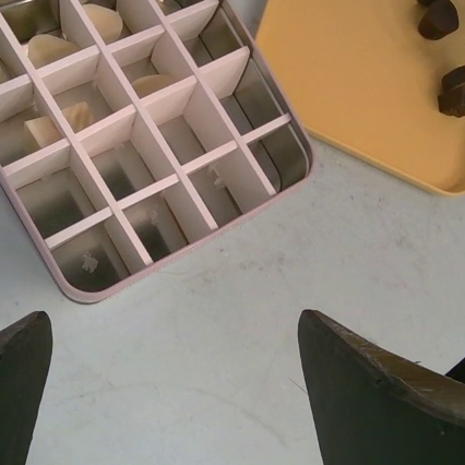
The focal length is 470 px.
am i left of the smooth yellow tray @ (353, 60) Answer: yes
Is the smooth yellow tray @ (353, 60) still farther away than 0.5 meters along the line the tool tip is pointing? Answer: no
